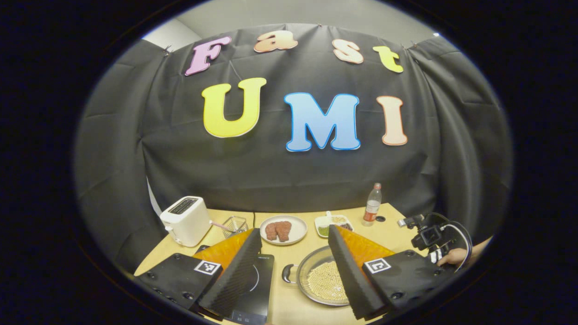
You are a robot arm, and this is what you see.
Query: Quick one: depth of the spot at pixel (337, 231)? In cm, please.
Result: 13.0 cm
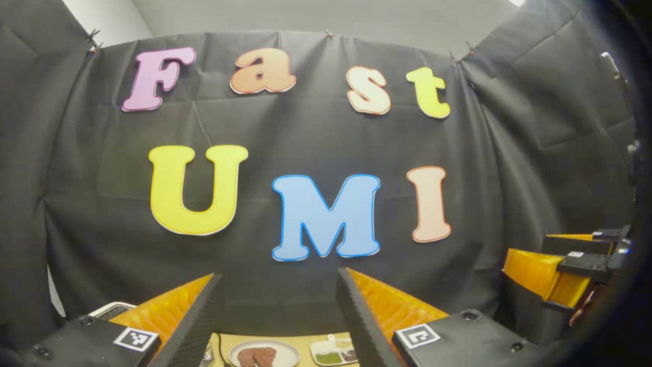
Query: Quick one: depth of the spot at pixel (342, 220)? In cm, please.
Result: 83.2 cm
